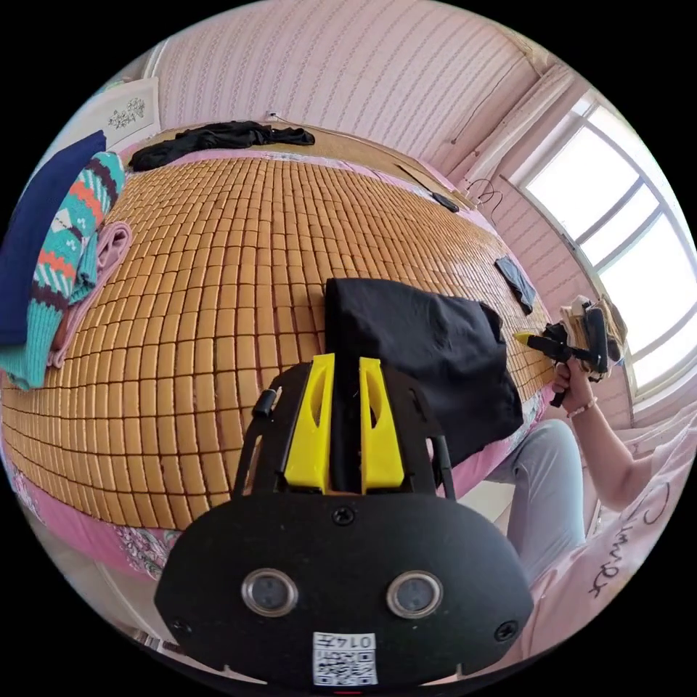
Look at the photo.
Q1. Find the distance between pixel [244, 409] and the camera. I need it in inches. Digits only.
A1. 7.9

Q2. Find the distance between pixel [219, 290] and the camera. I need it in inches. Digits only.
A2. 9.6

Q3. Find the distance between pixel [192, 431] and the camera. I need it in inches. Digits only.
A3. 6.7

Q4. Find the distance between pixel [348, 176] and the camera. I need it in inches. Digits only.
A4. 21.6

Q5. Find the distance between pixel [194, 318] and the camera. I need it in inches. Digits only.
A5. 8.4

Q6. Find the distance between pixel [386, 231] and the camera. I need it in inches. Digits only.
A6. 18.0

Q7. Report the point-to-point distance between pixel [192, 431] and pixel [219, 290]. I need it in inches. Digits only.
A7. 7.4

